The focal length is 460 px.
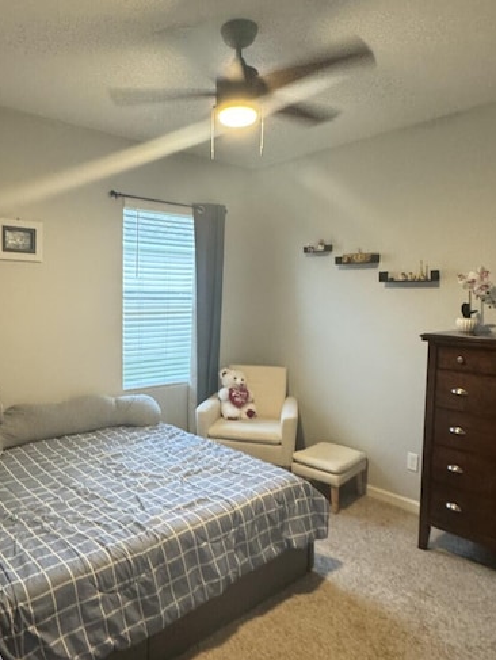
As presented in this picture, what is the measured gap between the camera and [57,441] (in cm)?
286

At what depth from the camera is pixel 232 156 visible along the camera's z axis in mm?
3895

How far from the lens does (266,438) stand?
134 inches

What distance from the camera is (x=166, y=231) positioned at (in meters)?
3.69

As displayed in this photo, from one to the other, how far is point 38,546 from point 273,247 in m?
3.16

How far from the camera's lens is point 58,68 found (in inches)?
89.1

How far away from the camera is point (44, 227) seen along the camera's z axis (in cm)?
296

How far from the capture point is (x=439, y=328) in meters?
3.25

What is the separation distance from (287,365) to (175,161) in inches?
77.9

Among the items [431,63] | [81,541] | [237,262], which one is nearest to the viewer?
[81,541]

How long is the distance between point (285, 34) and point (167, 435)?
2367 millimetres

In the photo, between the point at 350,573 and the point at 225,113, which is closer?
the point at 225,113

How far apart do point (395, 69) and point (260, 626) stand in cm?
277

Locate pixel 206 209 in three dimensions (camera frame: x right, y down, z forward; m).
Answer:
(-0.37, -1.01, 3.86)

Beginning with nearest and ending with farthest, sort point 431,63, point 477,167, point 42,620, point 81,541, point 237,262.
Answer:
point 42,620, point 81,541, point 431,63, point 477,167, point 237,262

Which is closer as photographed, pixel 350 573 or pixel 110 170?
pixel 350 573

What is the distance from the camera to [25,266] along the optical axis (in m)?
2.91

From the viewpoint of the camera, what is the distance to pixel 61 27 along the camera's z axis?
1903 mm

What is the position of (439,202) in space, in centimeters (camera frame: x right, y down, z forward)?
(122, -83, 322)

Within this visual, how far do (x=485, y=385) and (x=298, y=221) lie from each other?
2.02 metres

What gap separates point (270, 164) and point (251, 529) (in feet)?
10.2

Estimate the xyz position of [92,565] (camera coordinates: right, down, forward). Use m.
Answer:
(-0.56, 0.85, 1.60)

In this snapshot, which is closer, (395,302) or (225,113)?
(225,113)
